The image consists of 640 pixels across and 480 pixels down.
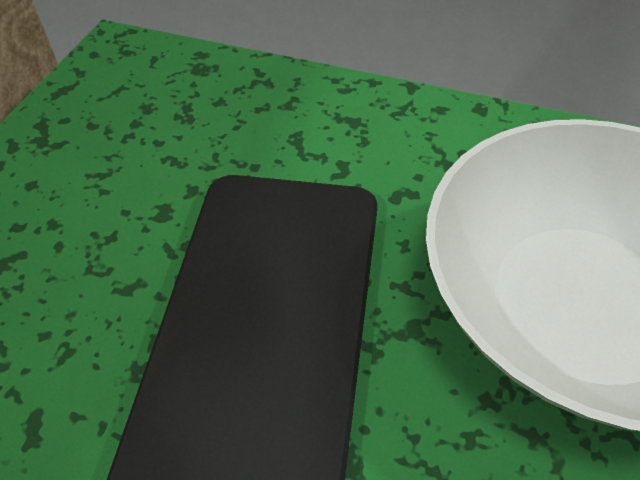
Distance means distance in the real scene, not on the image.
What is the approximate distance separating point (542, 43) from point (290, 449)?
5.725ft

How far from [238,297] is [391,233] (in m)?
0.072

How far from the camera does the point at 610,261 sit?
25.1 cm

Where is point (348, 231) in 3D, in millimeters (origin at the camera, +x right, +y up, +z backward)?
(12, 3, -257)

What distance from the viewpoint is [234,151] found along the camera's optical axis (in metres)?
0.299

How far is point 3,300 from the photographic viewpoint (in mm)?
249

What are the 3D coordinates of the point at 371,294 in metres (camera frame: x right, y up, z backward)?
(0.020, -0.021, -0.248)

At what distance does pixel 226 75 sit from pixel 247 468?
212mm

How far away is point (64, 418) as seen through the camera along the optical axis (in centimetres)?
21.8

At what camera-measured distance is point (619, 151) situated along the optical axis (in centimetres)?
25.4

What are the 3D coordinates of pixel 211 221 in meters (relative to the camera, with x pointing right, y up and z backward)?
(-0.045, 0.008, -0.261)

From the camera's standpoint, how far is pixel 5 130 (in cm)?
31.1

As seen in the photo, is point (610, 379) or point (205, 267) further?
point (205, 267)

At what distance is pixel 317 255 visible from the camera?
0.250m

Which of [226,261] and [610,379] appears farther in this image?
[226,261]

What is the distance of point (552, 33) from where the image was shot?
174.6 cm

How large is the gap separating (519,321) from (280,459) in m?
0.102

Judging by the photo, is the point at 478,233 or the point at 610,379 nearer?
the point at 610,379

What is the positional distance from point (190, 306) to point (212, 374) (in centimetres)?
3.0

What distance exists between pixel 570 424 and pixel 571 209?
9.1cm

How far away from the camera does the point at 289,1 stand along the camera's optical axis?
6.121 feet
